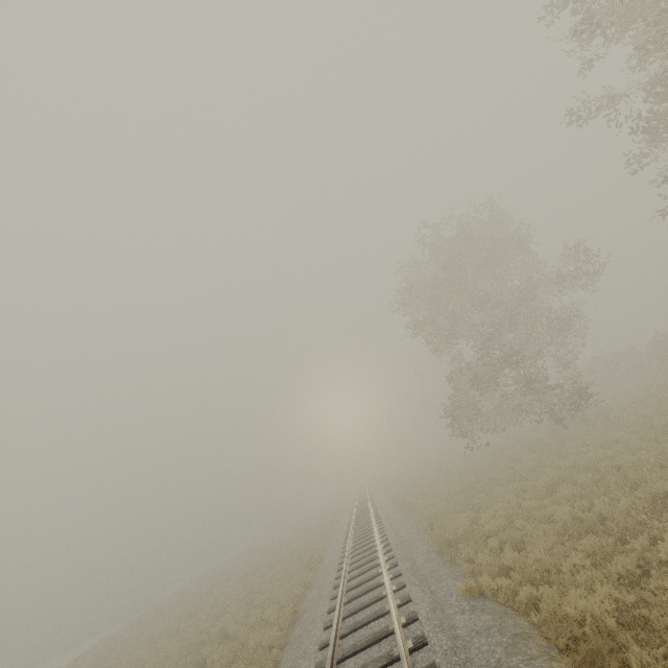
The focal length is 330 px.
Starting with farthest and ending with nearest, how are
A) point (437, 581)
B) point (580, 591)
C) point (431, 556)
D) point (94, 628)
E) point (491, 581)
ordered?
point (94, 628)
point (431, 556)
point (437, 581)
point (491, 581)
point (580, 591)

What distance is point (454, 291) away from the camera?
2422cm

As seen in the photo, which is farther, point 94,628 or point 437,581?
point 94,628

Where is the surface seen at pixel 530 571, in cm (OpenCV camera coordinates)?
(422, 510, 717)

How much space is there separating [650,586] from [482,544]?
5.43m

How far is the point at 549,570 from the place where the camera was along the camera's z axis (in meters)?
7.65

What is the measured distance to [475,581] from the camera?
8.26 metres

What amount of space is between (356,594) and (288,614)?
334cm

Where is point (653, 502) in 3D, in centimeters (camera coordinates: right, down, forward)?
(774, 408, 809)

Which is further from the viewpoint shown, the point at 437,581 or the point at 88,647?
the point at 88,647

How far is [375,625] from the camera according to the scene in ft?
26.0

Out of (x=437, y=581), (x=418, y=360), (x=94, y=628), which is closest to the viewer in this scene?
(x=437, y=581)

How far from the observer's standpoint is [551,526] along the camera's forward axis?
9250 millimetres

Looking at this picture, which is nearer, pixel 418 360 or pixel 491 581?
pixel 491 581

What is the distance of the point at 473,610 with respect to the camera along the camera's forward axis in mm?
6914

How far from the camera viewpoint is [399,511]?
72.4 feet

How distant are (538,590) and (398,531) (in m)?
11.0

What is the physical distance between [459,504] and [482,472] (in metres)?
6.35
